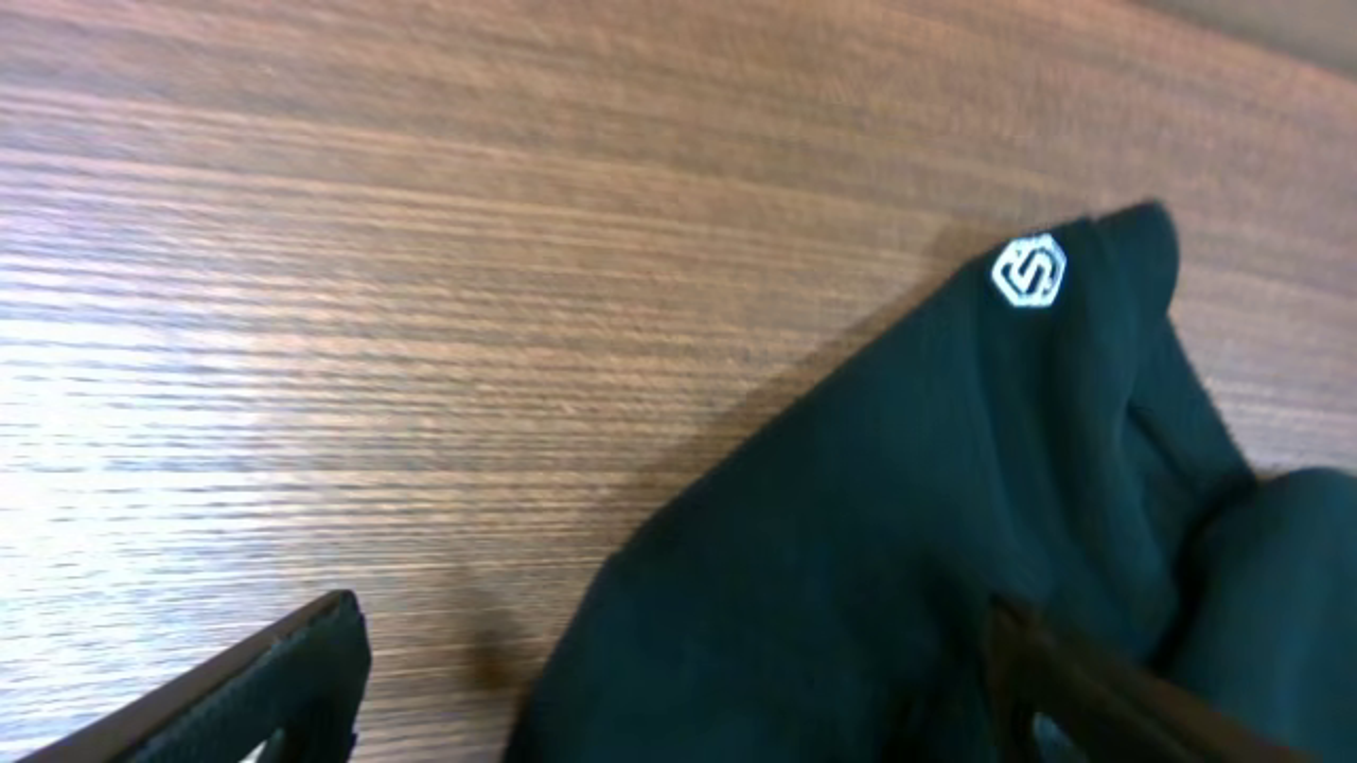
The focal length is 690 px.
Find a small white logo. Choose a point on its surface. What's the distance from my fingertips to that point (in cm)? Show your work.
Where the fingertips would meet: pixel (672, 627), depth ≈ 9.5 cm
Small white logo: pixel (1029, 265), depth ≈ 18.6 cm
Forward = object depth − fingertip depth = 18.6 − 9.5 = 9.1 cm
Right of the fingertips ≈ 9.6 cm
Down from the fingertips ≈ -6.6 cm
Straight-line distance = √(forward² + right² + down²) = √(9.1² + 9.6² + (-6.6)²) = 14.8 cm
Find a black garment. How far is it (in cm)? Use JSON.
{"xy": [1006, 463], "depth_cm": 17.8}
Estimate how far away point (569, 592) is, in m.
0.144
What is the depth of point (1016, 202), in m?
0.207
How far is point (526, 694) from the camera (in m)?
0.137
